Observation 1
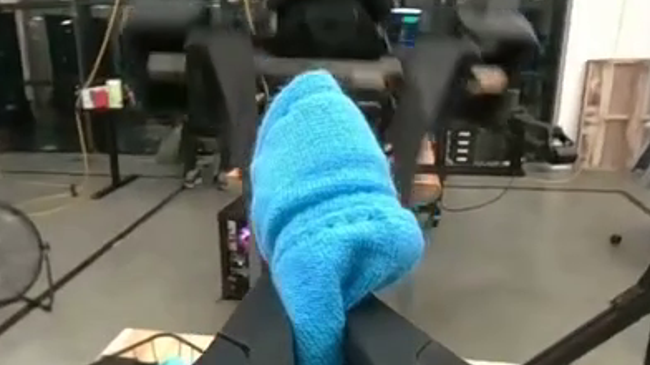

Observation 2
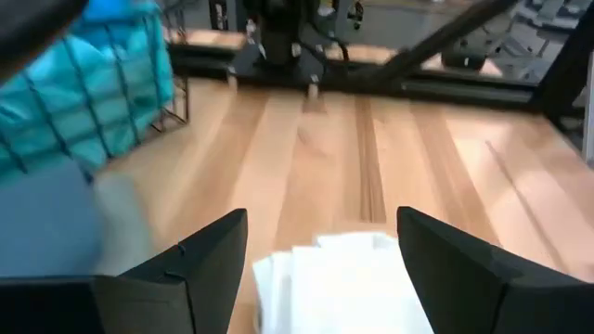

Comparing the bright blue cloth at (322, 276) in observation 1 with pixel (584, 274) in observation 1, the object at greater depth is pixel (584, 274) in observation 1.
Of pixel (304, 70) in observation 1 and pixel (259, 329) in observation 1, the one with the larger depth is pixel (304, 70) in observation 1.
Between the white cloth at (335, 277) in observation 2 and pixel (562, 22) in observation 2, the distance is two hundred seventy-three centimetres.
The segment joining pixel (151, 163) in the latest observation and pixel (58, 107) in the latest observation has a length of eight centimetres.
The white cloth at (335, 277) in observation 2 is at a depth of twenty centimetres.
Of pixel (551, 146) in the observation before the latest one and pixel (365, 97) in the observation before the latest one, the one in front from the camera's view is pixel (365, 97) in the observation before the latest one.
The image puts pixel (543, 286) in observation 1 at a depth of two hundred eighty-four centimetres.
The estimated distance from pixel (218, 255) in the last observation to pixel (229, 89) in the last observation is thirty-six centimetres.
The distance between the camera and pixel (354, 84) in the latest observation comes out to forty-one centimetres.
